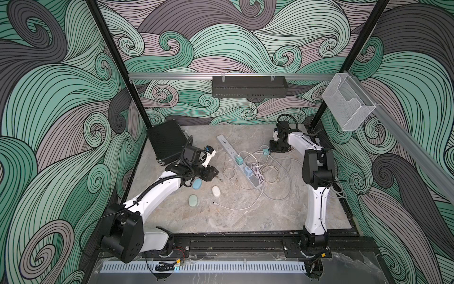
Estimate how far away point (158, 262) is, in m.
0.72
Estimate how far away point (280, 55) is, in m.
0.90
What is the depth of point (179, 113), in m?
1.21
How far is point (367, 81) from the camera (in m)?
0.81
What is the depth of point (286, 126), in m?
0.88
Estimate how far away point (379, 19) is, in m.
0.75
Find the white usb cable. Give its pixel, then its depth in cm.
(245, 188), 93.3 cm
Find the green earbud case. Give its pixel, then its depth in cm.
(193, 199), 87.5 cm
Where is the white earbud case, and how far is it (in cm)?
(216, 191), 90.2 cm
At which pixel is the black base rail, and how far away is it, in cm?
(288, 244), 75.2 cm
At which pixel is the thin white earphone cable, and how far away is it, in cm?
(223, 169), 100.7 cm
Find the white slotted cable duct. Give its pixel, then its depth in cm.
(142, 268), 70.7 cm
